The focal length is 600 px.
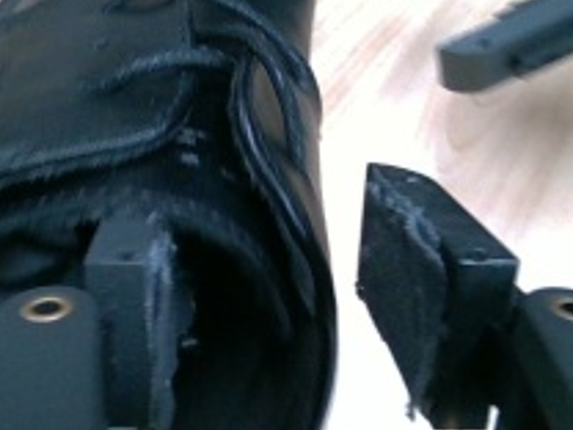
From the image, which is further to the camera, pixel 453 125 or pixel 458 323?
pixel 453 125

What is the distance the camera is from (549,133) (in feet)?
0.960

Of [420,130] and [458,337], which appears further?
[420,130]

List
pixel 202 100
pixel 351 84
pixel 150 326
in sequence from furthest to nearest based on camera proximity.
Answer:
pixel 351 84
pixel 202 100
pixel 150 326

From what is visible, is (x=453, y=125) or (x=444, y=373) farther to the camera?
(x=453, y=125)

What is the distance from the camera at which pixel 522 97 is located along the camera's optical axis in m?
0.294

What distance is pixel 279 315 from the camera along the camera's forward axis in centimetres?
10.8

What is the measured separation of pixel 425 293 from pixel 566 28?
0.398ft

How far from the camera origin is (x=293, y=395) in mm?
108

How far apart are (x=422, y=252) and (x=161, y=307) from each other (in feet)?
0.118

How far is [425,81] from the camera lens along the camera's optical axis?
27.0 cm

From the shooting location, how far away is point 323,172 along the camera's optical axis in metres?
0.229

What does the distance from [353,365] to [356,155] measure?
0.265 feet

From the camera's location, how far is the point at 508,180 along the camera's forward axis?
0.270 metres

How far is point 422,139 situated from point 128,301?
0.206 meters

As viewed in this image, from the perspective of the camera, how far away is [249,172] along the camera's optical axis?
103 mm

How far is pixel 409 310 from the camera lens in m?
0.089

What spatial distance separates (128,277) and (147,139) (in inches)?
0.85

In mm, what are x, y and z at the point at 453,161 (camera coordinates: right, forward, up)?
(69, 260, 23)

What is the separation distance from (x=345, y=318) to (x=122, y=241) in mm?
147

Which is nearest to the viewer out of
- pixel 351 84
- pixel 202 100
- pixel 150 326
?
pixel 150 326

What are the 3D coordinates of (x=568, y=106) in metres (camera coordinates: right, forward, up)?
(0.135, 0.307, 0.053)

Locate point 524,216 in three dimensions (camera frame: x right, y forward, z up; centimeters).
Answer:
(9.9, 26.6, 0.0)
